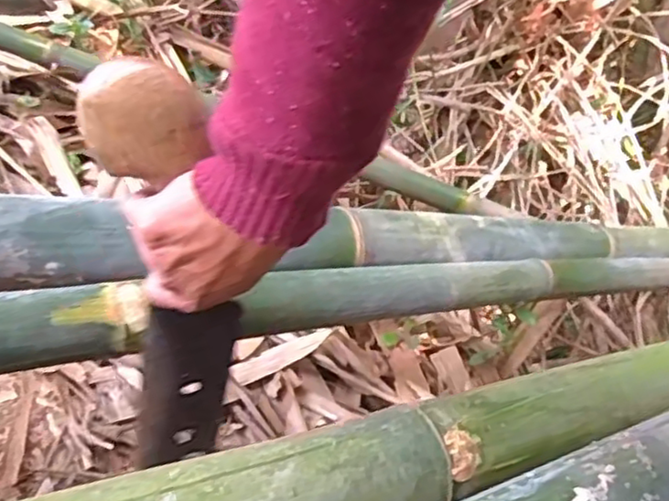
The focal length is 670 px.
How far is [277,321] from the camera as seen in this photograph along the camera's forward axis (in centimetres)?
57.3

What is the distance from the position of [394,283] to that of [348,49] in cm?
39.6

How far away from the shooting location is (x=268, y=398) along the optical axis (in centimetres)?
69.3

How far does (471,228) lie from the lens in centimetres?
90.3

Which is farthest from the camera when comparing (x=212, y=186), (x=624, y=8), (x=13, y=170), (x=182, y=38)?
(x=624, y=8)

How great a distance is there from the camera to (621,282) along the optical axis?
94.2cm

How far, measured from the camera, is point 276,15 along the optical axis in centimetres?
29.4

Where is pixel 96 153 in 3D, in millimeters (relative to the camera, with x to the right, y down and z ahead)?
(-141, -58, 400)

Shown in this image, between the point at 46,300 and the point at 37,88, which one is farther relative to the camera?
the point at 37,88

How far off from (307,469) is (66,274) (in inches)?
13.91

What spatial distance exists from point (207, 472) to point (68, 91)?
0.745 m

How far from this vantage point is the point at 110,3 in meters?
1.125

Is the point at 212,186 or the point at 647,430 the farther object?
the point at 647,430

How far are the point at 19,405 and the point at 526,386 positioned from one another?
0.441m

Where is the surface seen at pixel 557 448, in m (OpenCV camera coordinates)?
(0.148, 0.131, 0.438)

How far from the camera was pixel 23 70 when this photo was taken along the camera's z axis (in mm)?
865

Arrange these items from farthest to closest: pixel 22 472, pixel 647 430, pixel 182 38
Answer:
pixel 182 38
pixel 22 472
pixel 647 430

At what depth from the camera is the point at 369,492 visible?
0.349 metres

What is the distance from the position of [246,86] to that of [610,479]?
293 millimetres

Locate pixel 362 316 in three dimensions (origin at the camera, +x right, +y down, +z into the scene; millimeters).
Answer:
(27, 63, 633)

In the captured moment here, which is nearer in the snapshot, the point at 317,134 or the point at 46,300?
the point at 317,134

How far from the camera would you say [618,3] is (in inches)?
69.37

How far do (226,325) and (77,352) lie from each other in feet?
0.387
